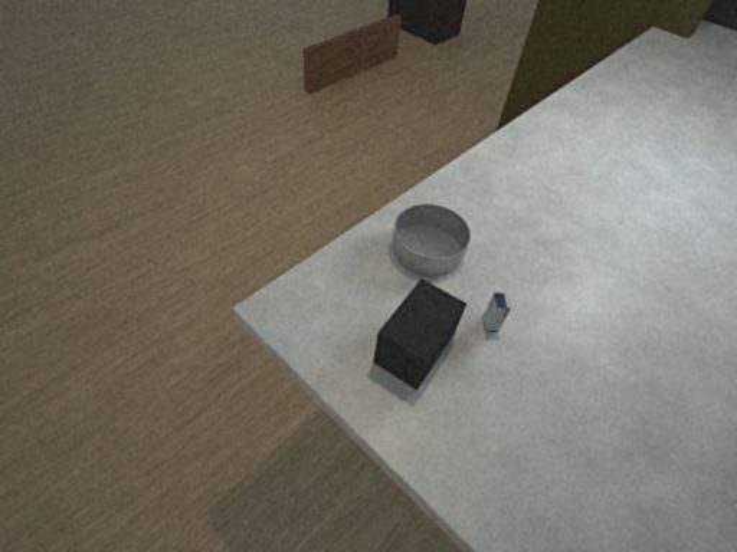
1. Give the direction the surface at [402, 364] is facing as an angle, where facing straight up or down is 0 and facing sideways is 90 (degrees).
approx. 90°
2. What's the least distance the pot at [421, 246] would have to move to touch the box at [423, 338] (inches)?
approx. 2.5 inches
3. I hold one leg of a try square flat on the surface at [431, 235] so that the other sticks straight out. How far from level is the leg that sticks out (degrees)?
approx. 90°
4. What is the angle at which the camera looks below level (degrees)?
approx. 51°
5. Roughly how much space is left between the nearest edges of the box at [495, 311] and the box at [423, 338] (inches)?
approx. 1.7 inches
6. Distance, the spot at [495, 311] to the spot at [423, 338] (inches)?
approx. 4.8 inches
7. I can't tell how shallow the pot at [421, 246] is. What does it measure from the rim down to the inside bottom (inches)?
approx. 1.6 inches
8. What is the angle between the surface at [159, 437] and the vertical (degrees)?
approx. 90°
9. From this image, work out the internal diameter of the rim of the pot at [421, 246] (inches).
approx. 4.4 inches
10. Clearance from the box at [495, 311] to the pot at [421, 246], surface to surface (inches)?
approx. 3.3 inches
